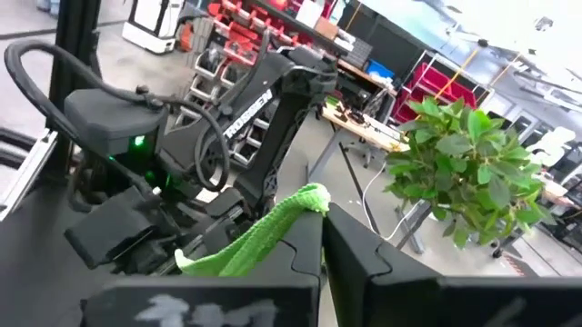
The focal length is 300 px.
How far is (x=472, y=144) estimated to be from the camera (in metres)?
0.34

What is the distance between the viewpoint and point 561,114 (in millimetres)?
4012

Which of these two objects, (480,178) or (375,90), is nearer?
(480,178)

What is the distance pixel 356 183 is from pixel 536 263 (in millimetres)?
2565

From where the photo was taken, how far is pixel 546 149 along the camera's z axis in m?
2.77

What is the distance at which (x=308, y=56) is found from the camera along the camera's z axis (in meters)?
0.44

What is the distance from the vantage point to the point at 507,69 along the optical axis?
4046 mm

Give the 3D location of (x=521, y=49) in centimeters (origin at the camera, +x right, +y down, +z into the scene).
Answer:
(302.5, -151.9, 382.9)

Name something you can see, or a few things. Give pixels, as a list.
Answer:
- green towel [307,196]

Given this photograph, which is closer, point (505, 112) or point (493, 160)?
point (493, 160)

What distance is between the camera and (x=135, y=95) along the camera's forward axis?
0.26 metres

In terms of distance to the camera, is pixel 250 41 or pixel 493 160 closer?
pixel 493 160

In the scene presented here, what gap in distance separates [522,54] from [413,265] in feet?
16.70

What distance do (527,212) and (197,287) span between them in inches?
18.91

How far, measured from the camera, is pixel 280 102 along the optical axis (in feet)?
1.59

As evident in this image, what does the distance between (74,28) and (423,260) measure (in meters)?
2.80

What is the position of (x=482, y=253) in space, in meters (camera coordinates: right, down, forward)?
(2.121, 0.995, 3.241)

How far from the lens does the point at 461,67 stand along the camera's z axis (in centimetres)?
416.6
